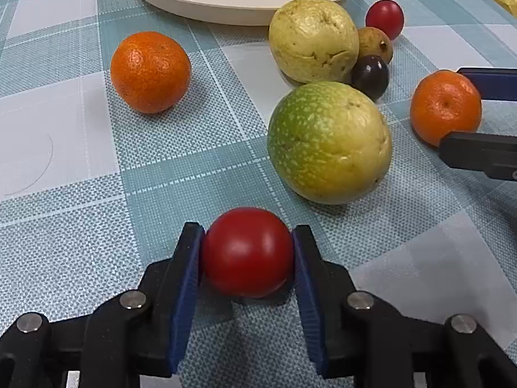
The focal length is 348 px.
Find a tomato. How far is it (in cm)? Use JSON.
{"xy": [247, 251], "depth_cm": 10.3}
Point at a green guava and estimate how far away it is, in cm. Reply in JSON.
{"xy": [328, 142], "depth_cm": 11.7}
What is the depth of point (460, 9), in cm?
31.9
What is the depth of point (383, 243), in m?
0.138
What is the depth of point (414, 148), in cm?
17.5
